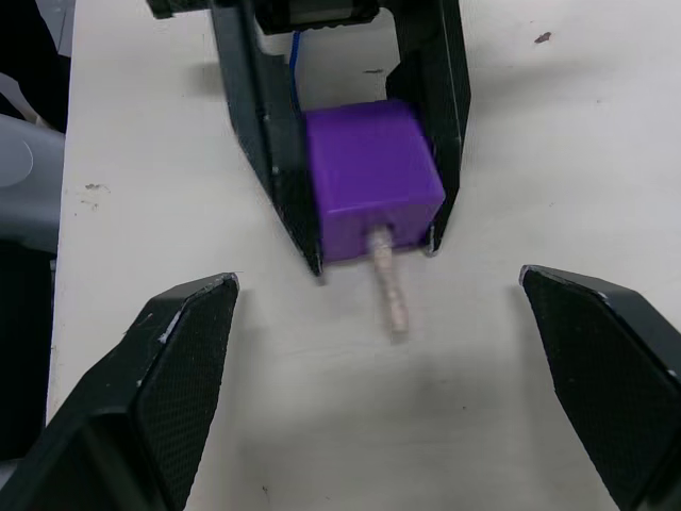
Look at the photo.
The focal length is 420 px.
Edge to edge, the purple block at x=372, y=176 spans 2.9 centimetres.
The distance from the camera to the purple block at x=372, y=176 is 9.7 centimetres.
